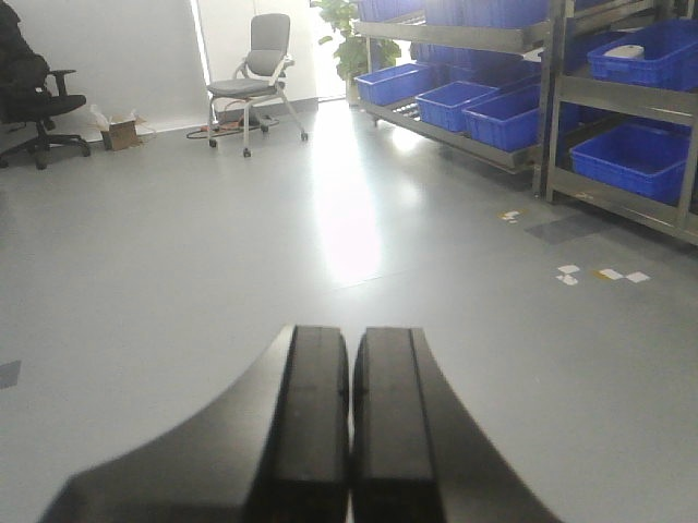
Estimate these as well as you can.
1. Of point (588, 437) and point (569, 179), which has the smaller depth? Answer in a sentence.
That's point (588, 437).
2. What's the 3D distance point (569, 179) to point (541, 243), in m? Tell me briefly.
Somewhere around 0.38 m.
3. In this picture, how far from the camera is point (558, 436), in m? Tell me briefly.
Looks like 1.27 m.
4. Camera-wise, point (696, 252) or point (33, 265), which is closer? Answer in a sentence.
I'd say point (696, 252).
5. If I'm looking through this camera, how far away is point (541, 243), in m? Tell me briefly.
About 2.14 m.
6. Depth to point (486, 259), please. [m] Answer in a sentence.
It's about 2.06 m away.
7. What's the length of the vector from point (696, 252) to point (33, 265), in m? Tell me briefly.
2.68 m or so.
